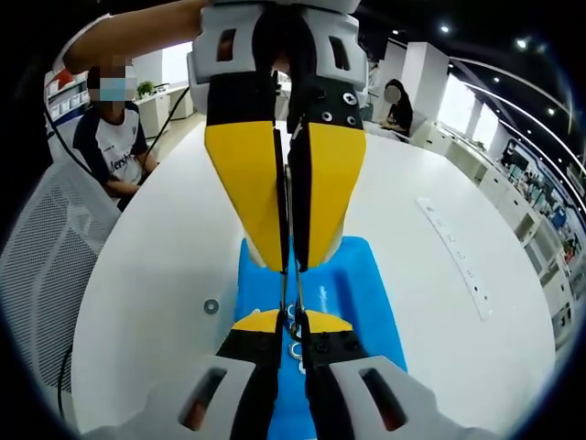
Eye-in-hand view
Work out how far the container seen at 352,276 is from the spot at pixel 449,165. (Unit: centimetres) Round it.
88 cm.
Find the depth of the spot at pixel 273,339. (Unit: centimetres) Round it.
7 cm.
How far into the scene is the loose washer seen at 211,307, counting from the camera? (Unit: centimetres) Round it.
17 cm.
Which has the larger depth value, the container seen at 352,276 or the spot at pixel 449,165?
The spot at pixel 449,165.
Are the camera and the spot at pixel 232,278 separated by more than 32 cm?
No.
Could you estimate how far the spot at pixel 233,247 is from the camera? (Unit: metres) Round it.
0.22 m.
